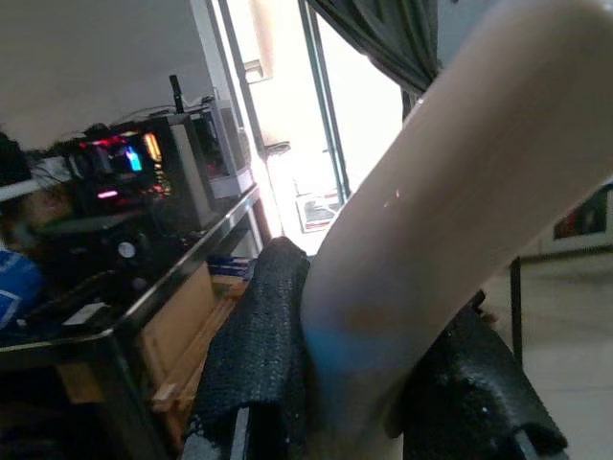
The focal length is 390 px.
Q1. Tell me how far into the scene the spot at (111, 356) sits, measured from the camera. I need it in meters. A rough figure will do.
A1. 0.86 meters

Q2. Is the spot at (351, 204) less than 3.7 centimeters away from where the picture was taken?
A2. no

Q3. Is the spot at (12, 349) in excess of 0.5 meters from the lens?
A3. yes

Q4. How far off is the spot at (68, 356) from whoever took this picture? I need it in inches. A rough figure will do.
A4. 34 inches

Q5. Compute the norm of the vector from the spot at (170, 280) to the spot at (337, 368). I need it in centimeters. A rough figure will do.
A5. 110 centimeters

